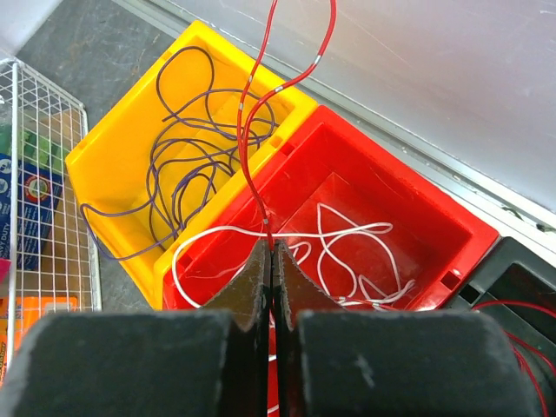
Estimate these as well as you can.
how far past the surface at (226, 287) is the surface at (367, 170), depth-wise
by 11.0 centimetres
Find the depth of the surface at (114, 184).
Somewhere near 27.5 centimetres.
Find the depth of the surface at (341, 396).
2.9 centimetres from the camera.
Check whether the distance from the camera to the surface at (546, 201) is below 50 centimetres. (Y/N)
Y
